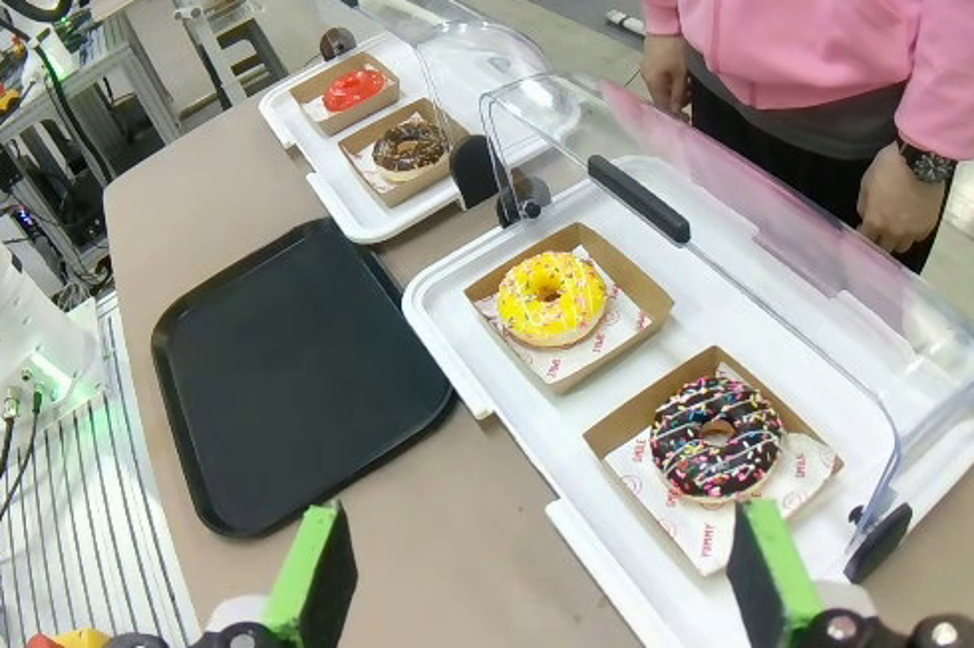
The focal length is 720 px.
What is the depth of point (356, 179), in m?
0.840
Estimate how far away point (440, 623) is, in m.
0.474
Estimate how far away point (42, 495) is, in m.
0.811
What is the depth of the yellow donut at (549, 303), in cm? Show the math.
Real size ≈ 9.2 cm
Edges: (497, 300), (605, 300)
Apparent size = 605 - 497 = 108 px
Depth = focal length · real size / apparent size = 720 · 9.2 / 108 = 61.3 cm
